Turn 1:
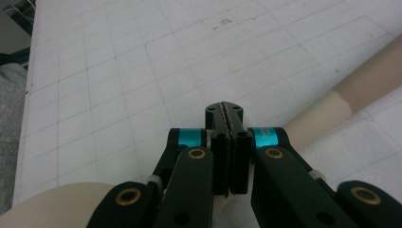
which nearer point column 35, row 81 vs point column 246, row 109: point column 246, row 109
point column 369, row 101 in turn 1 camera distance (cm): 10.2
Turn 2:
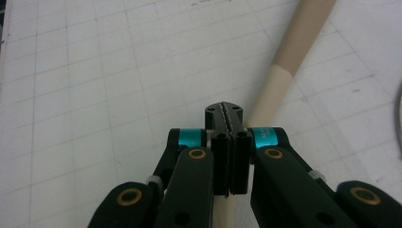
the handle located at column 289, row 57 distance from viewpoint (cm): 13.4
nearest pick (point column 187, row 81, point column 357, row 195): point column 357, row 195
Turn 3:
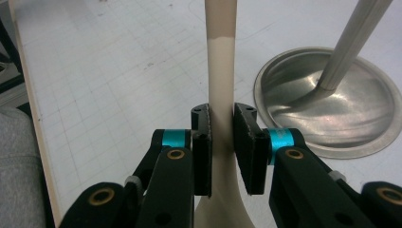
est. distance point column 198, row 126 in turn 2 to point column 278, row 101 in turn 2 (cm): 4.8
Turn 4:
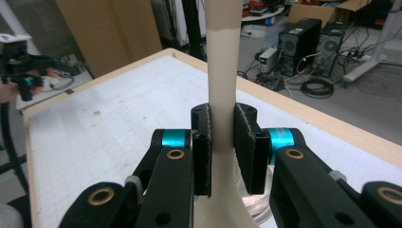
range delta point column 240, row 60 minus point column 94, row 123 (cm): 157.3
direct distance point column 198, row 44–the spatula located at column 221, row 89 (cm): 159.6
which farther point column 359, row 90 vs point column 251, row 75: point column 251, row 75
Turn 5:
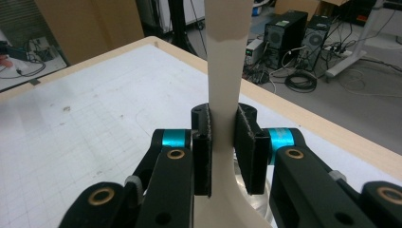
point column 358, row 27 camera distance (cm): 217.7
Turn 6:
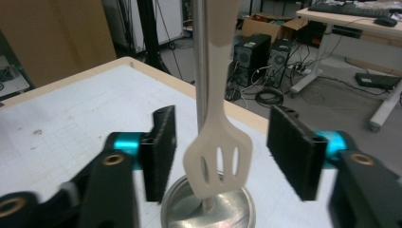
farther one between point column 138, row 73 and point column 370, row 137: point column 370, row 137
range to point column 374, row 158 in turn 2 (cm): 10.9
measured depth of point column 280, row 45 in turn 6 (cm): 169.1
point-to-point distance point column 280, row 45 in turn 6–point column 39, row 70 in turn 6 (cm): 199.9
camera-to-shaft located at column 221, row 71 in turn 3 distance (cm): 9.3
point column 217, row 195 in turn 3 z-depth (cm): 10.0
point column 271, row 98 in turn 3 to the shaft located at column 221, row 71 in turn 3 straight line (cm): 15.3
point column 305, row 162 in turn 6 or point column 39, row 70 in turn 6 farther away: point column 39, row 70 in turn 6
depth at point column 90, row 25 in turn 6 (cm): 179.0
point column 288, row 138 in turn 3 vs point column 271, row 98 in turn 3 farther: point column 271, row 98 in turn 3
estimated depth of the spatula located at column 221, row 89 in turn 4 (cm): 9.7
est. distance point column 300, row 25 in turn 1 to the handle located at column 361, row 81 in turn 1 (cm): 6.6
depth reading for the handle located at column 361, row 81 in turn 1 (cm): 9.3
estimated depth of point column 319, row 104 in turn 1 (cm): 10.5
